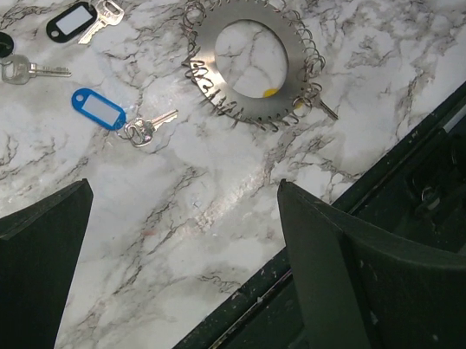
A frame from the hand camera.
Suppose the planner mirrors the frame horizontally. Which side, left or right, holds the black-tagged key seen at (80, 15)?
right
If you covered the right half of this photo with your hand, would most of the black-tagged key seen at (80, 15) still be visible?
yes
